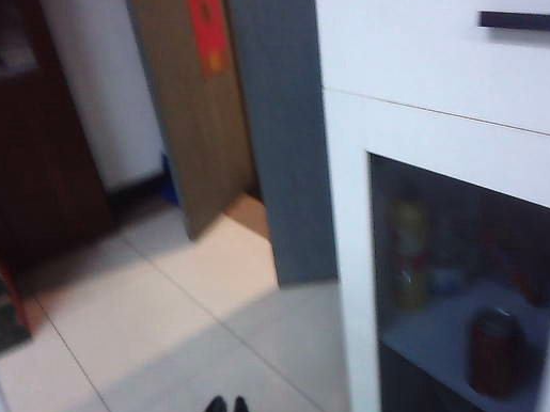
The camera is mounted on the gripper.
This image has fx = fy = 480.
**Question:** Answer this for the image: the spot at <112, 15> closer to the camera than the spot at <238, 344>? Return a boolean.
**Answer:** False

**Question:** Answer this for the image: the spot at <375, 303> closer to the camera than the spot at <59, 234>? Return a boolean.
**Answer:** True

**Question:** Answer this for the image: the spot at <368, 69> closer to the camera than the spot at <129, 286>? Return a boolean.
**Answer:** True

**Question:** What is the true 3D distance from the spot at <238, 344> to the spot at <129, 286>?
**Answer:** Approximately 0.57 m.

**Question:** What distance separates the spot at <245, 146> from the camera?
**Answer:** Approximately 2.25 m.

